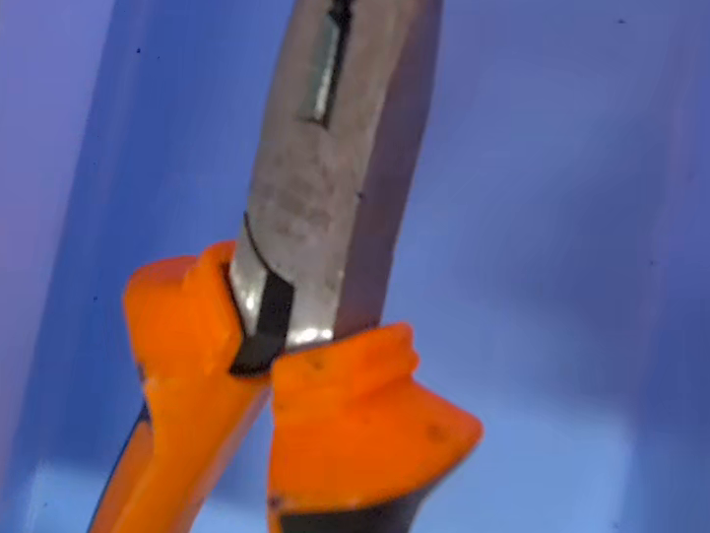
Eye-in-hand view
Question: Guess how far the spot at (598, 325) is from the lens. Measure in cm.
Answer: About 14.7 cm from the camera.

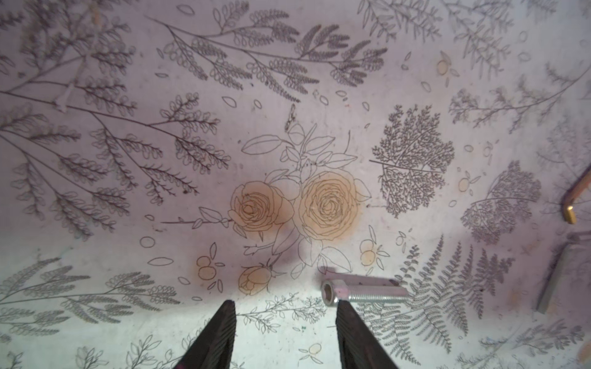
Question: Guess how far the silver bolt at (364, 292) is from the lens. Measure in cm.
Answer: About 12.8 cm from the camera.

